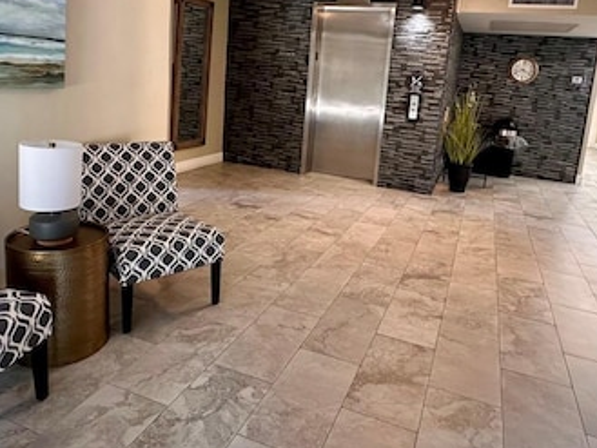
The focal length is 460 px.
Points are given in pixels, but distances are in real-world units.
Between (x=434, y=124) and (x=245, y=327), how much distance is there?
12.4 feet

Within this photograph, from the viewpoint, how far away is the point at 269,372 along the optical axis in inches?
86.9

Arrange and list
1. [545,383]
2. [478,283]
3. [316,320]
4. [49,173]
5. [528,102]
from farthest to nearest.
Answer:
[528,102]
[478,283]
[316,320]
[545,383]
[49,173]

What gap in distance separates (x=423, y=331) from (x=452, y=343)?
0.54ft

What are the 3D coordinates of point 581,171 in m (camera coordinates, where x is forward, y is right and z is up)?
(7.26, 4.58, 0.90)

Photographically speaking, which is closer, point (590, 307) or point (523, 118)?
point (590, 307)

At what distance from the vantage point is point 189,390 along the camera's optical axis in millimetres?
2061

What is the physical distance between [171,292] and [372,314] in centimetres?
121

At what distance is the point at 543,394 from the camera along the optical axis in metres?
2.18

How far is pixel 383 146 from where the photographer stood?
18.5ft

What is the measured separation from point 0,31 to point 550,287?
3.62 m

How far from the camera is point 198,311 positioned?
268 centimetres

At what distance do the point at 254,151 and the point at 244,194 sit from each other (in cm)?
152

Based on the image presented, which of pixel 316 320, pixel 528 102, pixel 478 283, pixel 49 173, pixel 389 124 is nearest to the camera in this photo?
pixel 49 173

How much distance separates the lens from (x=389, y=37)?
5.22m

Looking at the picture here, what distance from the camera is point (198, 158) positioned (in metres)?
6.02

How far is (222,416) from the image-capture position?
1.94 meters

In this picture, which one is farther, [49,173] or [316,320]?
[316,320]

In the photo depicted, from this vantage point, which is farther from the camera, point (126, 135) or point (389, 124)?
point (389, 124)

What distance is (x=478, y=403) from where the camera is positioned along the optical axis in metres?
2.10

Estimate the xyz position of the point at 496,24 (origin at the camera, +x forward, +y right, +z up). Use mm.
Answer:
(5693, 2644, 2677)

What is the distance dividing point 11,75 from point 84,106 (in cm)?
52

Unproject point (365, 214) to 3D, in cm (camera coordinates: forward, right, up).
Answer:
(463, 68, 13)
